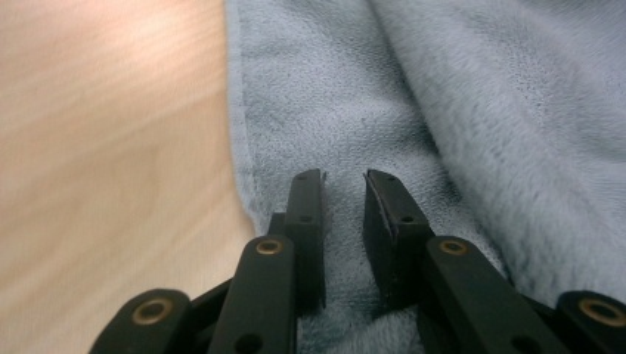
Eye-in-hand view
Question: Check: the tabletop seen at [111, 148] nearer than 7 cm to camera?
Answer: No.

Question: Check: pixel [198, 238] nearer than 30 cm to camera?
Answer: Yes.

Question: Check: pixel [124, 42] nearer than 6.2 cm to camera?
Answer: No.

